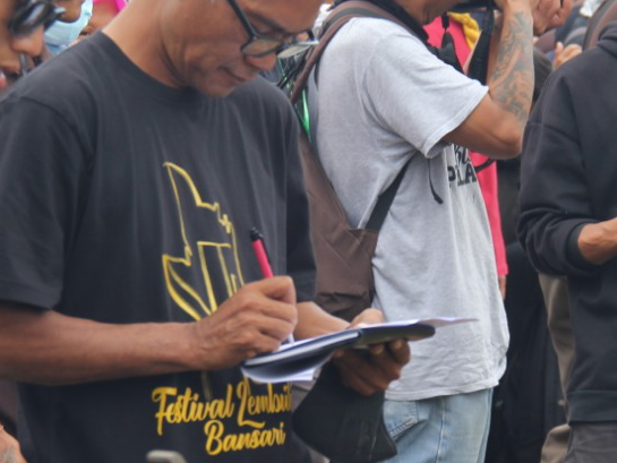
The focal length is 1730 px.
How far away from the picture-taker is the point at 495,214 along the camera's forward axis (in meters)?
4.95

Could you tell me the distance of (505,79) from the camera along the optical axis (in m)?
4.18

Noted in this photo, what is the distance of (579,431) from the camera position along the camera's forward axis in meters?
4.38

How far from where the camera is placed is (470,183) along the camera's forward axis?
4.24 m

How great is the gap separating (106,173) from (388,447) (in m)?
0.70

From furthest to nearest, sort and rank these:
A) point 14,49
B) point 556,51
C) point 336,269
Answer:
point 556,51
point 336,269
point 14,49

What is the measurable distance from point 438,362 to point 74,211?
1649 mm

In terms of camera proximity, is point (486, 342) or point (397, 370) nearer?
point (397, 370)

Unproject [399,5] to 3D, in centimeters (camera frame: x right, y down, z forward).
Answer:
(22, -54, 416)

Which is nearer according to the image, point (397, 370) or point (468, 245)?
point (397, 370)

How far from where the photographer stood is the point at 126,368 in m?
2.52

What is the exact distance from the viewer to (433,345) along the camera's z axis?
4.04m

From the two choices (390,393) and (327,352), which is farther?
(390,393)

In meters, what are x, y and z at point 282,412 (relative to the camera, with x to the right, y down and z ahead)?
(-0.04, 0.29, 2.76)

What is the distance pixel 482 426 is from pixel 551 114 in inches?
33.4

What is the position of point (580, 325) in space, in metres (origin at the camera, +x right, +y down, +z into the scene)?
(0.69, 0.24, 4.41)

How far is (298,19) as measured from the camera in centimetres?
271

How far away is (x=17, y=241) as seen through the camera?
251 cm

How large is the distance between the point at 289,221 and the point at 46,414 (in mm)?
600

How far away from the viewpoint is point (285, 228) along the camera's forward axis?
299 cm

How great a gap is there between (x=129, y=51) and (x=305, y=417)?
64 cm

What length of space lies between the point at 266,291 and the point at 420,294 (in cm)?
154

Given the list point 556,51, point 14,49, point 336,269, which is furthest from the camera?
point 556,51
